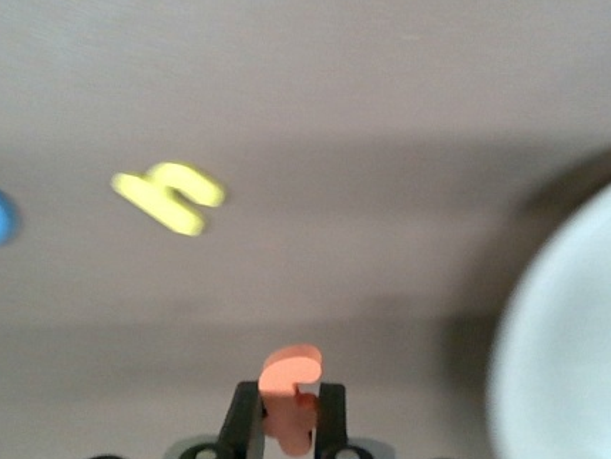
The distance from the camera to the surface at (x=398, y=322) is 23 cm.
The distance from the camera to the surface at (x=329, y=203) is 22 cm.
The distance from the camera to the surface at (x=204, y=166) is 22 cm.
